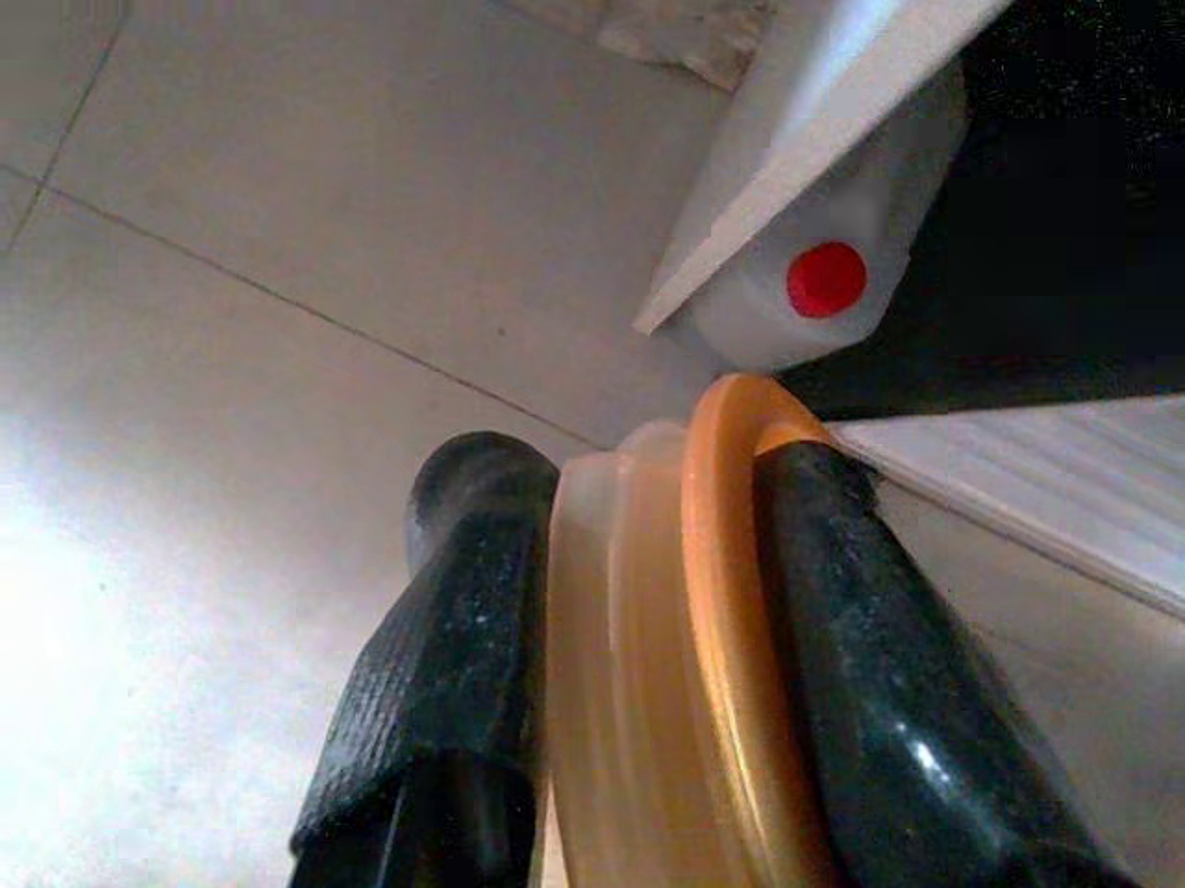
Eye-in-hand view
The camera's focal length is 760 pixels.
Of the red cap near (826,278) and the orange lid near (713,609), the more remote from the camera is the red cap.
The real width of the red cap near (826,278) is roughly 0.047 meters.
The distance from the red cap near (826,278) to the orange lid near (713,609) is 0.409 meters.
